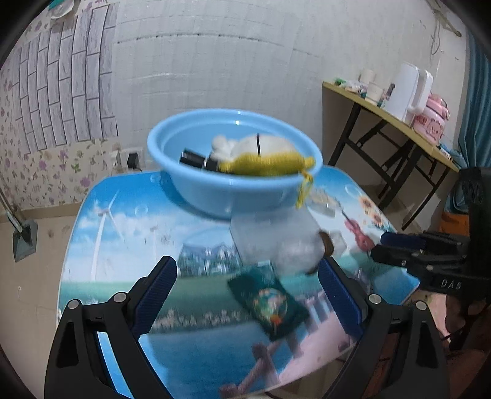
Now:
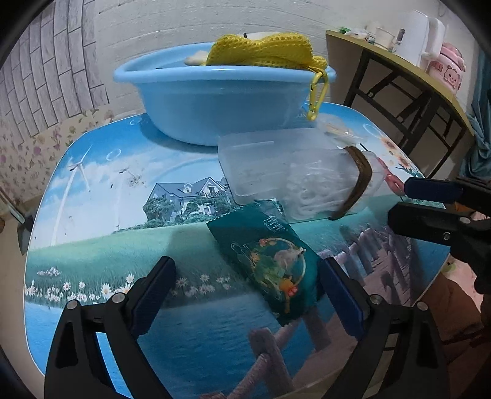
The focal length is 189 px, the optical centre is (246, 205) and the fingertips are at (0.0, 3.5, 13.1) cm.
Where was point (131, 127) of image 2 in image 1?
[153, 185]
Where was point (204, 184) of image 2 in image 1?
[220, 248]
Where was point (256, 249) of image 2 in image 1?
[257, 296]
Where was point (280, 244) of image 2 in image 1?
[271, 293]
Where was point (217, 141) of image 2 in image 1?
[230, 217]
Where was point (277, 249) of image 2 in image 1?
[270, 296]
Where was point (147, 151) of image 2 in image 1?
[172, 213]
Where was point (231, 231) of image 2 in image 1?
[241, 284]
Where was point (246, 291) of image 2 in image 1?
[249, 321]
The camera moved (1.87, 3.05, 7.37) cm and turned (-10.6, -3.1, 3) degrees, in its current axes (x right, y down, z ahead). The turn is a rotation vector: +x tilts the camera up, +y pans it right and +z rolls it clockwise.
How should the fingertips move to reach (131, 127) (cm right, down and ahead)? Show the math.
Same point in image 1: (153, 185)
Lens distortion: too large to triangulate
Depth ≈ 21.7 cm
Right of the camera ≈ -16.5 cm
Down from the camera ≈ -11.1 cm
Offset = (right, down, depth) - fingertips = (-16.5, -11.1, 21.7) - (0.0, 3.5, 13.1) = (-16.5, -14.6, 8.6) cm
Between the fingers? no
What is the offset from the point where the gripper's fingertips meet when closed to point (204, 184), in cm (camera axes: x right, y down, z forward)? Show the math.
Same point in image 1: (220, 248)
Lens distortion: too large to triangulate
Depth ≈ 16.1 cm
Right of the camera = (x - centre x) × depth / focal length = (204 - 246) × 16.1 / 189 = -3.6 cm
Down from the camera = (y - centre y) × depth / focal length = (184 - 205) × 16.1 / 189 = -1.8 cm
Offset = (right, down, depth) - fingertips = (-3.6, -1.8, 16.1) - (0.0, 3.5, 13.1) = (-3.6, -5.3, 3.0) cm
Between the fingers? no
